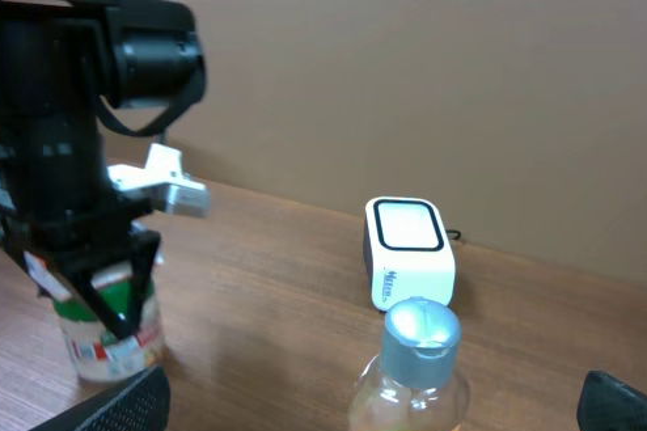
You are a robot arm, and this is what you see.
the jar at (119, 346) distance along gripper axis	18 cm
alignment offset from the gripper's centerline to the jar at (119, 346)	left: 19 cm / down: 14 cm
